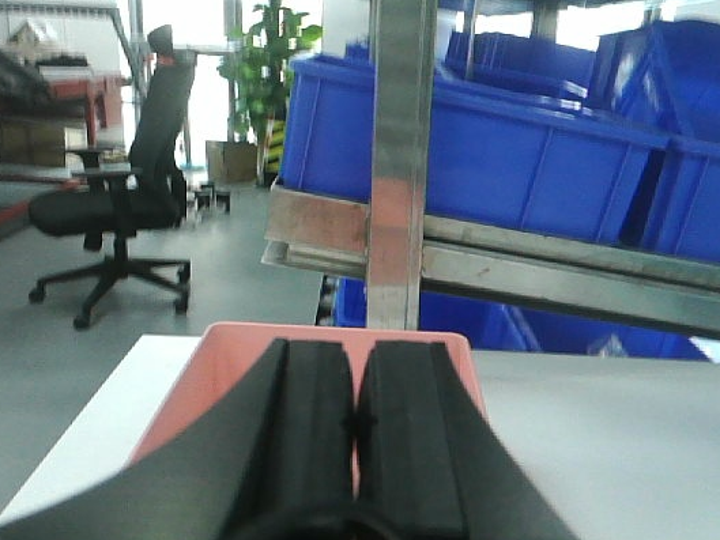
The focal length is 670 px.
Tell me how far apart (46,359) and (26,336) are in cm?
26.9

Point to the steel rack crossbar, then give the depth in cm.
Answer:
(580,274), 82.5 cm

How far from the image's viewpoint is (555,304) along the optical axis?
0.842 meters

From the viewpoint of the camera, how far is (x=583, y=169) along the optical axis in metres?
0.827

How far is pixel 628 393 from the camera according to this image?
72.3 centimetres

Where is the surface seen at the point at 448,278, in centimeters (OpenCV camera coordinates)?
(10.8, 1.0, 82.1)

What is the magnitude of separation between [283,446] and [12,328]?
9.730 feet

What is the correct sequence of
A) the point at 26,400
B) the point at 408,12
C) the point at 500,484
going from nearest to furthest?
the point at 500,484 < the point at 408,12 < the point at 26,400

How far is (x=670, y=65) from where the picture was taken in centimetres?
93.0

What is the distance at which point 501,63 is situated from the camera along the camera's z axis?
141.1 centimetres

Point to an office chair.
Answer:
(129, 204)

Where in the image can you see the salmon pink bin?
(459,362)

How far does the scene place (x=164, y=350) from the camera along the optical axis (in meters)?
0.793

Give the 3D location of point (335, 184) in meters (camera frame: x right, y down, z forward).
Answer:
(-0.030, -0.105, 0.816)

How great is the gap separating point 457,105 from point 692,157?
295mm

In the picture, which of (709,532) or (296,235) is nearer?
(709,532)

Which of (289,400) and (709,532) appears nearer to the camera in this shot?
(289,400)

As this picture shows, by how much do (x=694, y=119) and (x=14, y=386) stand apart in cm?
215.6

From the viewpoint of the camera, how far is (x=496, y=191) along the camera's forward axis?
834mm

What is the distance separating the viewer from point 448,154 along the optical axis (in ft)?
2.658
